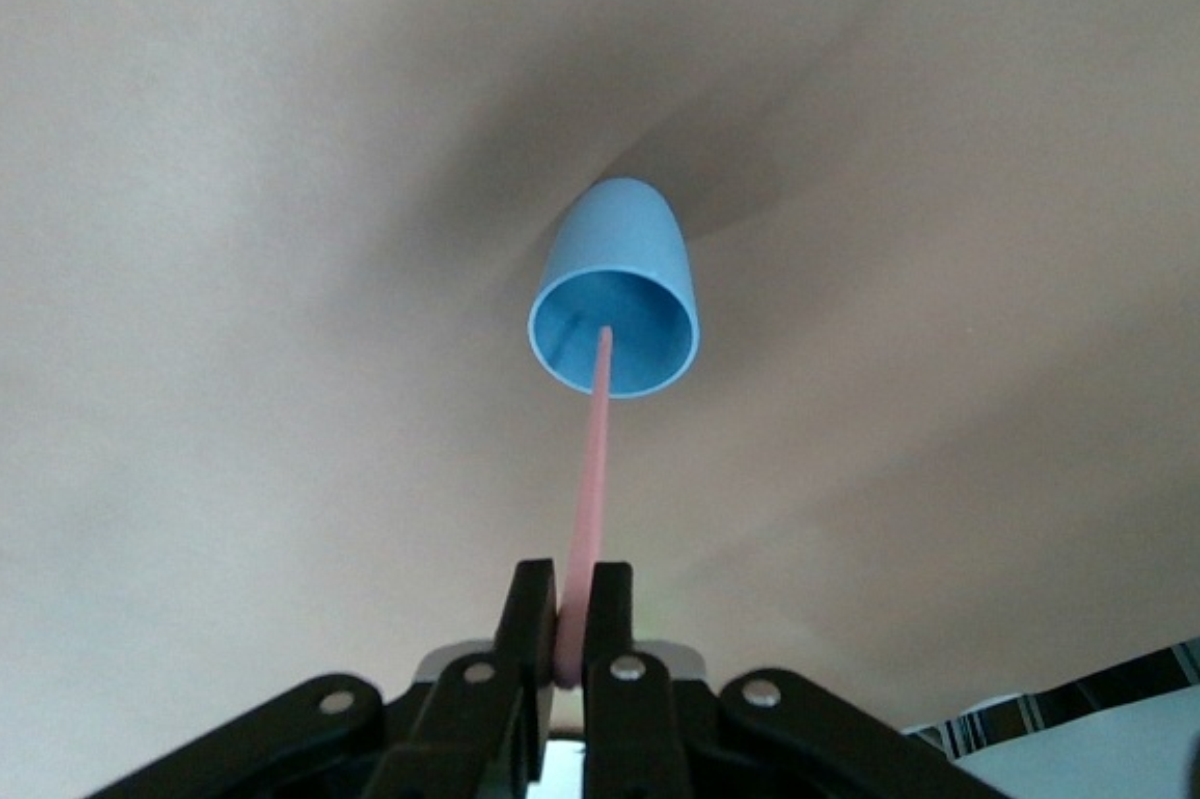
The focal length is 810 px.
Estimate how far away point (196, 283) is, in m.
0.474
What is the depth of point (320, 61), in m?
0.393
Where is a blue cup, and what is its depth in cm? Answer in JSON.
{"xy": [619, 289], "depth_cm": 42.3}
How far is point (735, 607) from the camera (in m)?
0.673
